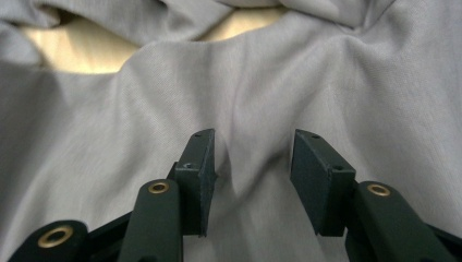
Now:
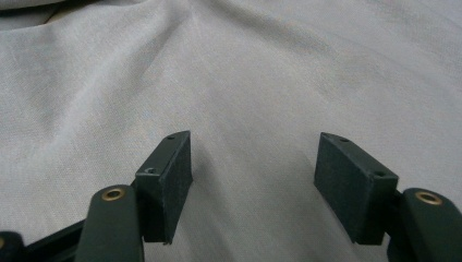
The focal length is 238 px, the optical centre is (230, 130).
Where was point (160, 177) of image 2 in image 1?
on the gripper
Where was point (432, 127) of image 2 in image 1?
out of view
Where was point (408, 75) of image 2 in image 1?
out of view
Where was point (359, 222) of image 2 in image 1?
on the gripper
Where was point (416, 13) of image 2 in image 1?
out of view
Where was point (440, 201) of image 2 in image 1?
on the gripper
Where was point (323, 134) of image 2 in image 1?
on the gripper
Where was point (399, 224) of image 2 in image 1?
on the gripper
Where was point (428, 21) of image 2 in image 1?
out of view
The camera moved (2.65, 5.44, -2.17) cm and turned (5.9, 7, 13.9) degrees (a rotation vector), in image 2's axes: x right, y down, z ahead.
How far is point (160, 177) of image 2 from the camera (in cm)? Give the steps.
Match in image 1: it moves with the camera, so can't triangulate
Depth ≈ 6.2 cm
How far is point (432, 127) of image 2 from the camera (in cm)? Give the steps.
Match in image 1: out of view, so can't triangulate
Depth ≈ 12.3 cm
